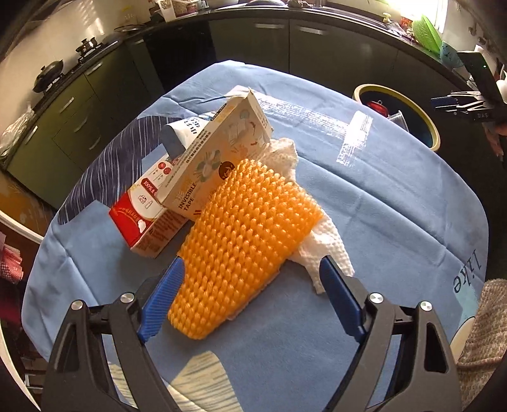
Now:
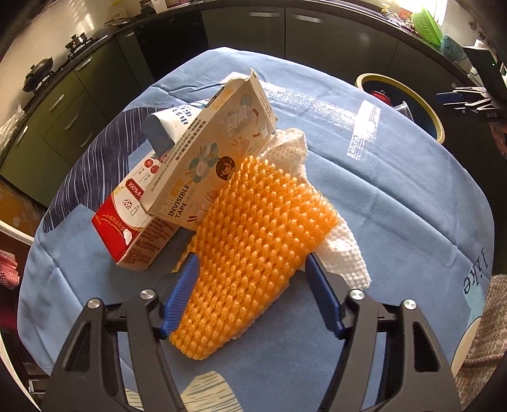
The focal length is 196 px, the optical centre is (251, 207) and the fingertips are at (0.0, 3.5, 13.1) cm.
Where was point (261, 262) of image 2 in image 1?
[252, 250]
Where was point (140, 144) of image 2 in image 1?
[153, 148]
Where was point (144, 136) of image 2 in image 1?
[157, 142]
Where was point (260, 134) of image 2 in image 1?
[257, 143]
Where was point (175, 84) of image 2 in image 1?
[184, 96]
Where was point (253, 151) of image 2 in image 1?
[251, 157]
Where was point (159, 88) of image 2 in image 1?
[170, 99]
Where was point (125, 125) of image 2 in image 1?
[138, 131]
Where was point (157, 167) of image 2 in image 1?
[169, 169]
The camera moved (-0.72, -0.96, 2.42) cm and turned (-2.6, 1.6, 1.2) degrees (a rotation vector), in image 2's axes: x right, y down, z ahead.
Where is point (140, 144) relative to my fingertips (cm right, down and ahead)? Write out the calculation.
Match in image 1: (153, 148)
Lens distortion: too large to triangulate
Estimated depth ≈ 18.5 cm
Right of the camera ≈ -12.5 cm
Down from the camera ≈ -7.1 cm
Offset = (right, down, depth) − fingertips = (-12.5, -7.1, 18.5) − (0.0, 3.5, 13.1) = (-12.5, -10.6, 5.4) cm
Between the fingers? no
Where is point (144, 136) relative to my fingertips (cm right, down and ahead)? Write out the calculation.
Match in image 1: (157, 142)
Lens distortion: too large to triangulate
Estimated depth ≈ 18.8 cm
Right of the camera ≈ -12.3 cm
Down from the camera ≈ -8.1 cm
Offset = (right, down, depth) − fingertips = (-12.3, -8.1, 18.8) − (0.0, 3.5, 13.1) = (-12.3, -11.6, 5.7) cm
Between the fingers? no
